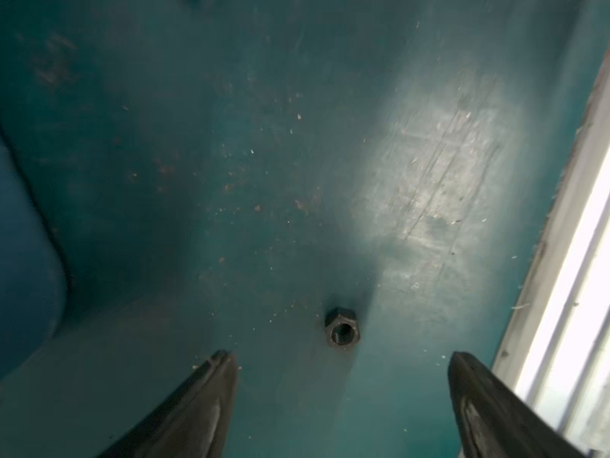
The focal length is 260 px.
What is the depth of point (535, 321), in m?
0.154
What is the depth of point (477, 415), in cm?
8.0
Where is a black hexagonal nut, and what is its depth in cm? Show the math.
Position in the image: (340, 321)
Opposite edges: (337, 307), (345, 349)
Span in the image = sqrt((345 - 337)^2 + (349 - 307)^2) = 43 px
Real span ≈ 2.2 cm
Depth = focal length * real span / span in the image = 260 * 2.2 / 43 = 13.3 cm
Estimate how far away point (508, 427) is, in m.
0.065
